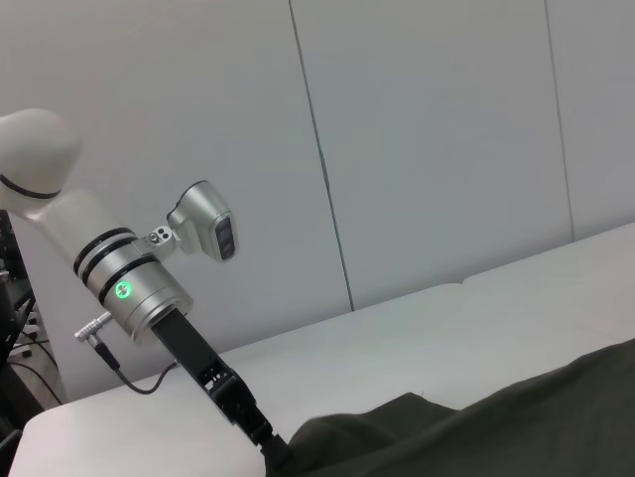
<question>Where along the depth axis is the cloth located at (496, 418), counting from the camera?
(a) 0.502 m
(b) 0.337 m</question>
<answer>a</answer>
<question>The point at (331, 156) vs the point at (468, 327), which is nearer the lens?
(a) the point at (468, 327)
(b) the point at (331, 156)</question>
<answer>a</answer>
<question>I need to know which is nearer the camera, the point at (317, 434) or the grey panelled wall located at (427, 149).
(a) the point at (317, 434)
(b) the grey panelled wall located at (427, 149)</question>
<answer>a</answer>
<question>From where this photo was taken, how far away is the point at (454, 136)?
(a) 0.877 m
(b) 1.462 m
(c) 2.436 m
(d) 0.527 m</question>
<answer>a</answer>
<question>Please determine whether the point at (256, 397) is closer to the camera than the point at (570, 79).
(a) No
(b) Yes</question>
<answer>b</answer>
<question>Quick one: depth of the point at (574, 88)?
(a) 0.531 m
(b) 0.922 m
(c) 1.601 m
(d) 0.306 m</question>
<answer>b</answer>
